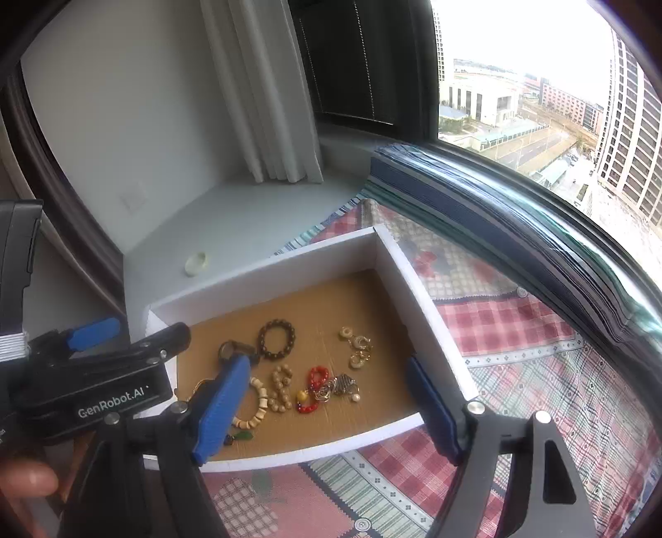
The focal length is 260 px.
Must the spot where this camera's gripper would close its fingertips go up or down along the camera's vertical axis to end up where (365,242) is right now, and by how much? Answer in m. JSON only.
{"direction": "up", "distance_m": 0.110}

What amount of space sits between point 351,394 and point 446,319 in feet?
0.658

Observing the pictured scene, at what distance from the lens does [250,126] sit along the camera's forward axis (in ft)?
2.105

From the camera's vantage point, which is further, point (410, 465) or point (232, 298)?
point (232, 298)

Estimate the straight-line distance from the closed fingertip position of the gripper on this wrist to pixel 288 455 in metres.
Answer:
0.187

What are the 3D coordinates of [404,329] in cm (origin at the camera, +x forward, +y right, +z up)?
(40.0, 12.8, -7.2)

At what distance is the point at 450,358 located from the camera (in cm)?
26.6

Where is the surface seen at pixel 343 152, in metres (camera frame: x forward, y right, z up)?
(0.662, 0.050, 0.385)

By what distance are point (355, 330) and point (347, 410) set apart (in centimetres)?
13.2

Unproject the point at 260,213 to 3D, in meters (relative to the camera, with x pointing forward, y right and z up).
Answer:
(0.681, -0.186, 0.203)

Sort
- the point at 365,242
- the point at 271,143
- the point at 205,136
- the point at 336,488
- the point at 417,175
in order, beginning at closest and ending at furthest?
1. the point at 336,488
2. the point at 365,242
3. the point at 417,175
4. the point at 271,143
5. the point at 205,136

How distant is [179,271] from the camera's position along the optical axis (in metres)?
0.606

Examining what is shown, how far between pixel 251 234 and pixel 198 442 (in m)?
0.614

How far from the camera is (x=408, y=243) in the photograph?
0.500m

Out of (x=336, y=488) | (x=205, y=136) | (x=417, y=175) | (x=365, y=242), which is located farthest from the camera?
(x=205, y=136)

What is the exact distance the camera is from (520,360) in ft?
1.050

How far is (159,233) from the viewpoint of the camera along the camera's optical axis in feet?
2.495

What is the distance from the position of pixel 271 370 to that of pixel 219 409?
1.077ft

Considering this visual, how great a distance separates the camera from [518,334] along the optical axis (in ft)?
1.136

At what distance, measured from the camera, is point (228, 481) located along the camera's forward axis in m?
0.290

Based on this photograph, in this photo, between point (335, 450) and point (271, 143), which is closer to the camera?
point (335, 450)

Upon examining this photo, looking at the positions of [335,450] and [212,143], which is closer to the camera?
[335,450]

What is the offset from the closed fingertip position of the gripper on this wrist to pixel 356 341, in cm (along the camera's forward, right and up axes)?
(27.1, 4.7, -5.2)

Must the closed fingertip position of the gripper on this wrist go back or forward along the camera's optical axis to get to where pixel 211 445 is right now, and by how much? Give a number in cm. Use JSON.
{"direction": "back", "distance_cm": 5.8}

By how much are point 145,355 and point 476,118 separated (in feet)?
2.272

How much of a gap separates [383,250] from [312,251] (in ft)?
0.381

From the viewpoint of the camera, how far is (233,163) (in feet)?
2.830
